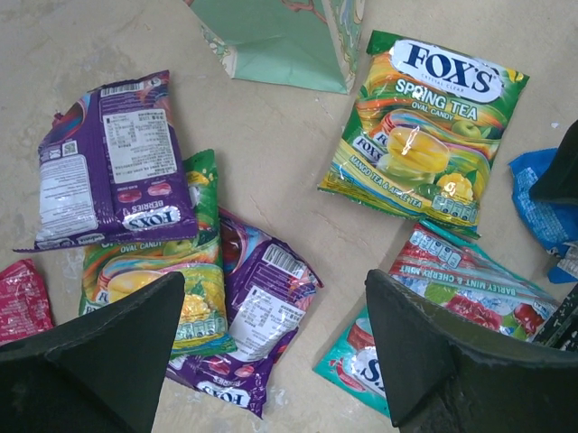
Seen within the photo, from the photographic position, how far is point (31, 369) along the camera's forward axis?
0.06 meters

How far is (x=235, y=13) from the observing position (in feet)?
0.78

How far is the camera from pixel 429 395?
0.273 feet

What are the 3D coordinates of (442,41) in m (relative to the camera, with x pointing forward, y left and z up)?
(0.314, -0.135, 0.161)

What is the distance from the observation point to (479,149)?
0.28m

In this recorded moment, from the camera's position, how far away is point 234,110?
0.32 metres

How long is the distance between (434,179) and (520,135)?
0.327 feet

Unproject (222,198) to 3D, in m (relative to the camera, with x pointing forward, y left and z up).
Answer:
(0.321, 0.065, 0.020)

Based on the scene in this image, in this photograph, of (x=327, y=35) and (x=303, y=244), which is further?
(x=303, y=244)

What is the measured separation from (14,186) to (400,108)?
363mm

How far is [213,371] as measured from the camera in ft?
0.93

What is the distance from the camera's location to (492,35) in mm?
312

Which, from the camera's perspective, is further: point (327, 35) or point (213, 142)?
point (213, 142)

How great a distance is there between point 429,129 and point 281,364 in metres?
0.24

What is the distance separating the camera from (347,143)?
0.964ft

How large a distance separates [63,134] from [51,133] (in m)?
0.01

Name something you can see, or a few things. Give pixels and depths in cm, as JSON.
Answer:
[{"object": "red wrapper", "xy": [23, 298], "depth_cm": 31.4}]

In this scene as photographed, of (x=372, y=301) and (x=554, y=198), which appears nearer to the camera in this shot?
(x=372, y=301)
